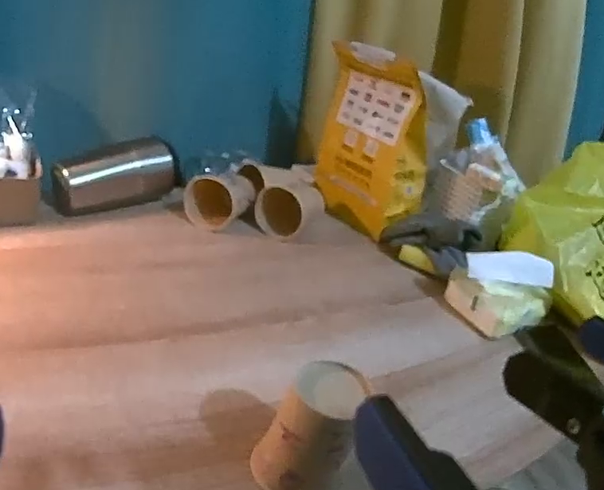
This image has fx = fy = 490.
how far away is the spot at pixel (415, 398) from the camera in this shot Roughly 17 inches.
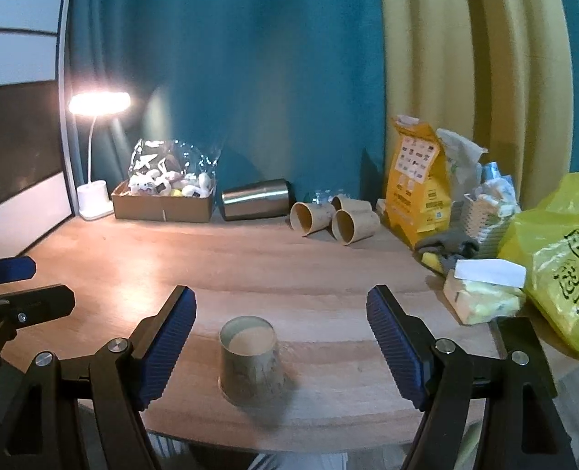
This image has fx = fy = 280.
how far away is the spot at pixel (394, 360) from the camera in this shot Roughly 3 inches.
